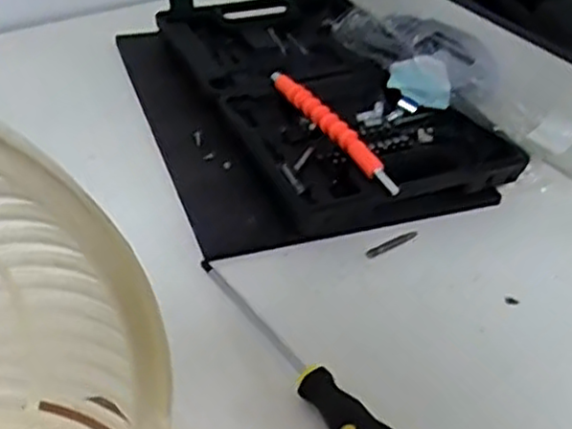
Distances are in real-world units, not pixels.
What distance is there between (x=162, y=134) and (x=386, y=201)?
0.687ft

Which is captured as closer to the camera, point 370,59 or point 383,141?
point 383,141

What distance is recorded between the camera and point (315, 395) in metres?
0.430

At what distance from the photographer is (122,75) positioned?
705 mm

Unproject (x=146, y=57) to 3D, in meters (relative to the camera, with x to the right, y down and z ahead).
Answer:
(-0.138, -0.154, 0.715)

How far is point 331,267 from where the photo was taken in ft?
1.709

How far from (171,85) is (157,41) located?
7.7cm

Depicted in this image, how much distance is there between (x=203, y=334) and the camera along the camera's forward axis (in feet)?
1.526

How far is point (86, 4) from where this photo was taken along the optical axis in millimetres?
773

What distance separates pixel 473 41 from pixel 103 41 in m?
0.365

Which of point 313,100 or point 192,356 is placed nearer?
point 192,356

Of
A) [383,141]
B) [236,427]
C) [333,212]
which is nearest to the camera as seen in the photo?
[236,427]

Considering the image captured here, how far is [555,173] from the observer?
0.629 m

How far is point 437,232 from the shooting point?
0.567 metres

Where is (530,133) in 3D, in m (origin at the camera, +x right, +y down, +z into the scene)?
(0.203, -0.067, 0.610)

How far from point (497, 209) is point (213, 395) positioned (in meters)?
0.293

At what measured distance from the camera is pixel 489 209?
0.595 meters

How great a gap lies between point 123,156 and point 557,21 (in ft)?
1.504

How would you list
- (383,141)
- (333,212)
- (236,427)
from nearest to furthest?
(236,427), (333,212), (383,141)

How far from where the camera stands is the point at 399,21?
66.0 centimetres

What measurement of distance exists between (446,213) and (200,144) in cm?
21.0

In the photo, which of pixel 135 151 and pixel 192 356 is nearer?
pixel 192 356

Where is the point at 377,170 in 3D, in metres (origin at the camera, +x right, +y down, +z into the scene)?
(0.068, -0.032, 0.543)
